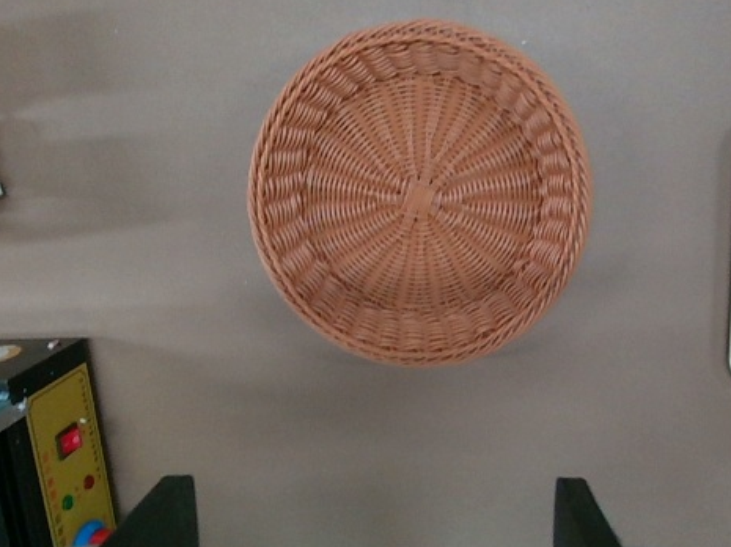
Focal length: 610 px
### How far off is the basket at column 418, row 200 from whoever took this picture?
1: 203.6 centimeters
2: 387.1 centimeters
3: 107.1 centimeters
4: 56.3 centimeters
4

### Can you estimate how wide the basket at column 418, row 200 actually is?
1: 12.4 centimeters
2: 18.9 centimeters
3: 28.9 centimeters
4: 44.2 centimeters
3

